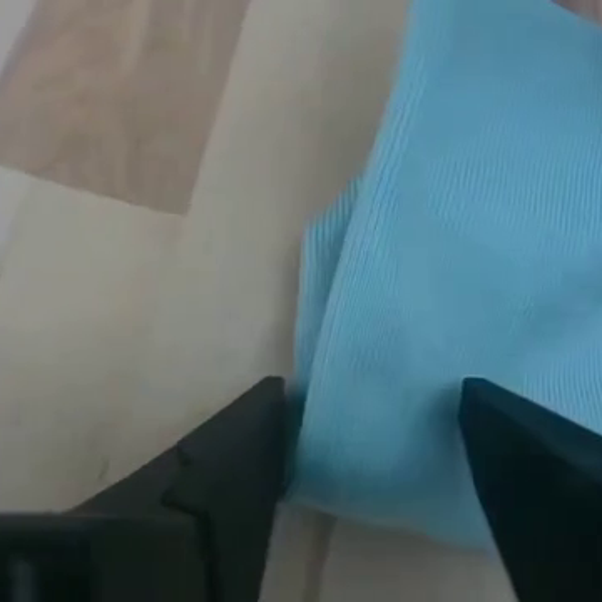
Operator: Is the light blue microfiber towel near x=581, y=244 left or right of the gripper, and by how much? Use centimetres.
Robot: Right 5 centimetres
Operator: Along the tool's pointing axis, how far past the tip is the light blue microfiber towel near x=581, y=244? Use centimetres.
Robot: About 2 centimetres
